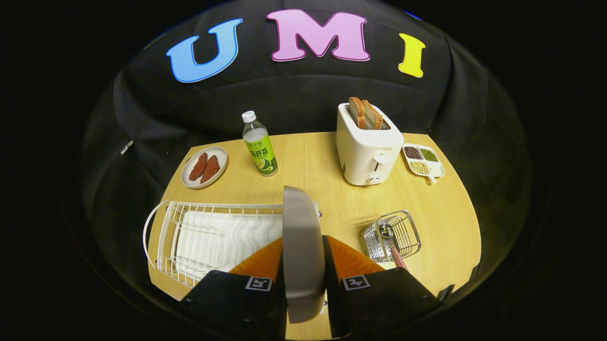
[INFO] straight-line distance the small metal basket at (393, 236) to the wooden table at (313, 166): 12.2 inches.
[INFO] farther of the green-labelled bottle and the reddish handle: The green-labelled bottle.
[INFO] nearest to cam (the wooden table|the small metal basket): The small metal basket.
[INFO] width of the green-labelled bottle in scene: 2.3 inches.
